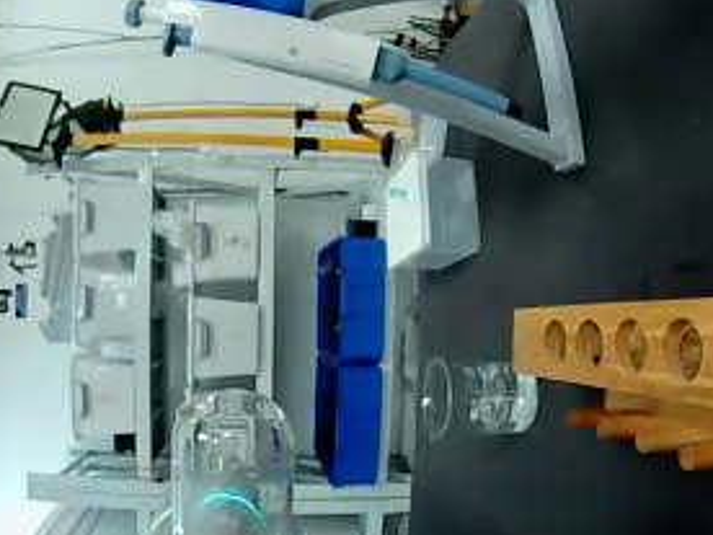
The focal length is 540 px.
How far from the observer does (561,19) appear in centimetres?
37.4

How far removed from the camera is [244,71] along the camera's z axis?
2.453m

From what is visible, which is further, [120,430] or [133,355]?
[133,355]

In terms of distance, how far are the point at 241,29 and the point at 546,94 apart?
230 millimetres

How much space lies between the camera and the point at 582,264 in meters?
0.370

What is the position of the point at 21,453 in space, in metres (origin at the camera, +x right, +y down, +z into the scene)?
(-1.527, 0.826, 2.056)

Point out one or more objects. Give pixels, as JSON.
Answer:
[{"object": "beaker", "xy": [484, 396]}]

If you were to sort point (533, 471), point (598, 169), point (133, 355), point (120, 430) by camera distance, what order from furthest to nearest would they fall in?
1. point (133, 355)
2. point (120, 430)
3. point (533, 471)
4. point (598, 169)

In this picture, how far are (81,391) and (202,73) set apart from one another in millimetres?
1574

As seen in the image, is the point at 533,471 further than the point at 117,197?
No

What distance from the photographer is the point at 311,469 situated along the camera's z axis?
2136 millimetres

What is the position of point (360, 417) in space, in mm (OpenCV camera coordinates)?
(20, 498, 1787)

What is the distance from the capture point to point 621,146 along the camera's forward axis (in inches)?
12.66

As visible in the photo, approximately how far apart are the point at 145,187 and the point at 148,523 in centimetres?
118.8

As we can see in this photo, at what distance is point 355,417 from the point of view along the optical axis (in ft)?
5.845

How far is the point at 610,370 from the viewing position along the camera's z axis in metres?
0.206

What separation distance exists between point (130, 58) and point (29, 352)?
4.922 feet

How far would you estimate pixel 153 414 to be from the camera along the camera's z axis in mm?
1910
